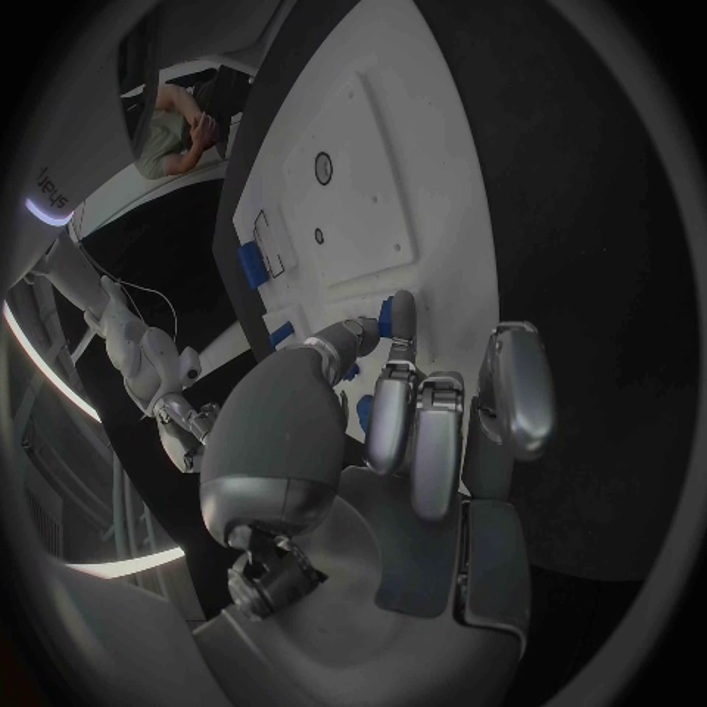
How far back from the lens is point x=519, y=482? 5.6 inches
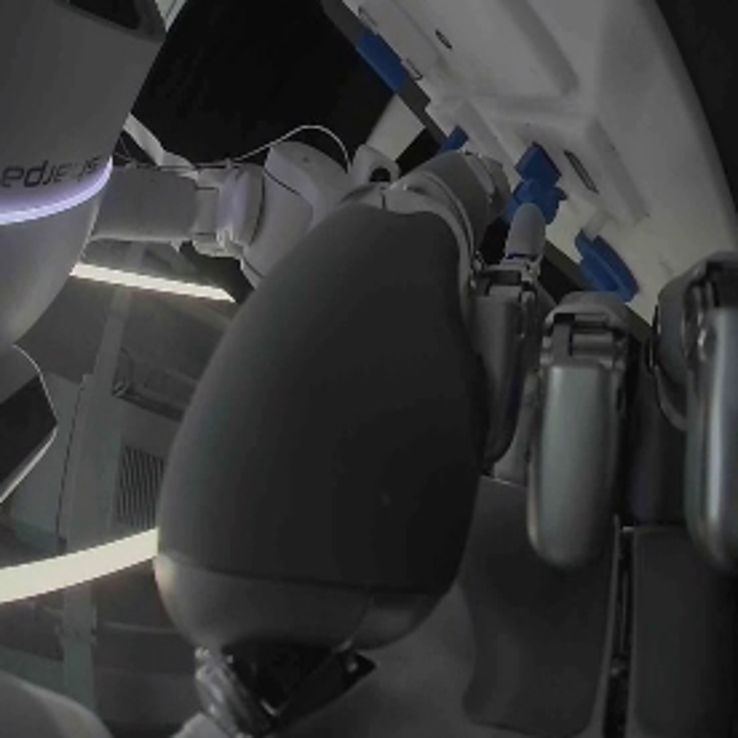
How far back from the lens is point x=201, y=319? 122.7 inches
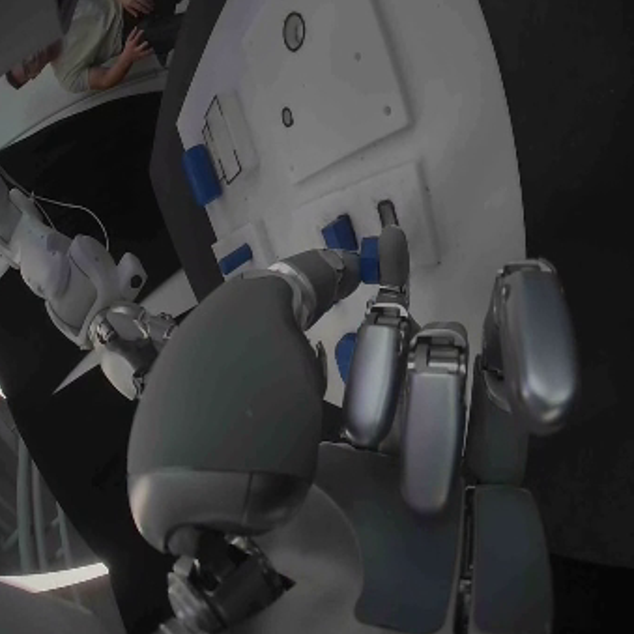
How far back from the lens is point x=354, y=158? 6.0 inches
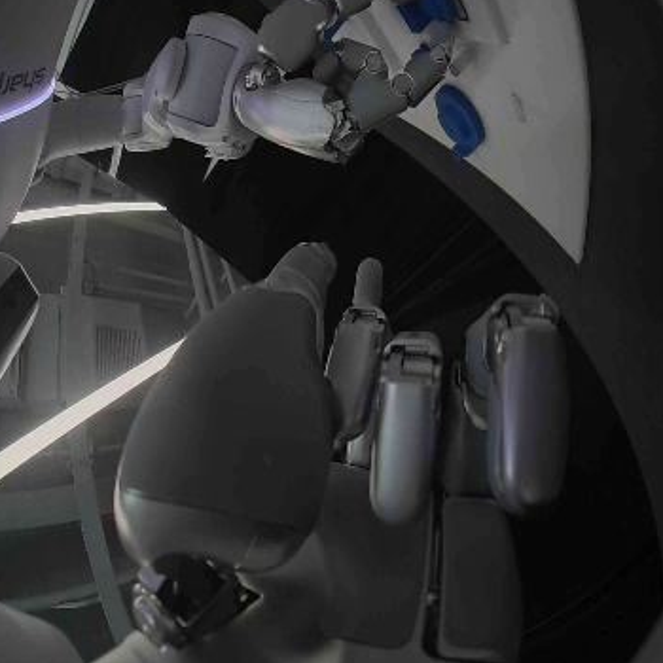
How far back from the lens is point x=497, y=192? 10.3 inches
